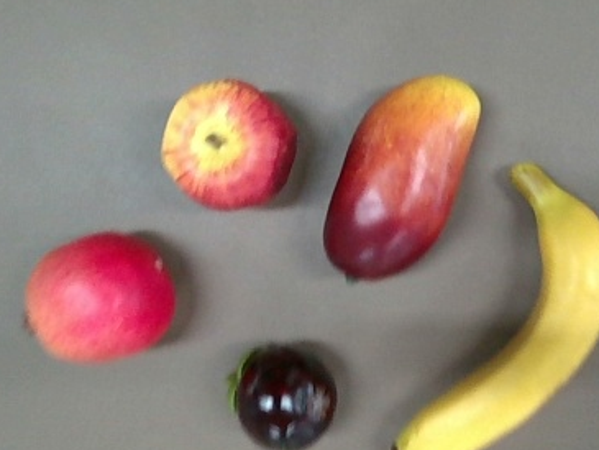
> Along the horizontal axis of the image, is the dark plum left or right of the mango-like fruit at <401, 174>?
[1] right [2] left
2
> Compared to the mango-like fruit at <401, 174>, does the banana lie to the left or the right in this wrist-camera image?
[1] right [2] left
1
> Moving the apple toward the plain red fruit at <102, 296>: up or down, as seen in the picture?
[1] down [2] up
1
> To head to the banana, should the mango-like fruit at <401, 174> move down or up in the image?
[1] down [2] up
1
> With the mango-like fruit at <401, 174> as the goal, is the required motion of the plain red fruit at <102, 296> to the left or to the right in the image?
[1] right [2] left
1
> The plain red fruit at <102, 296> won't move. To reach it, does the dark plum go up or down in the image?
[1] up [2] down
1
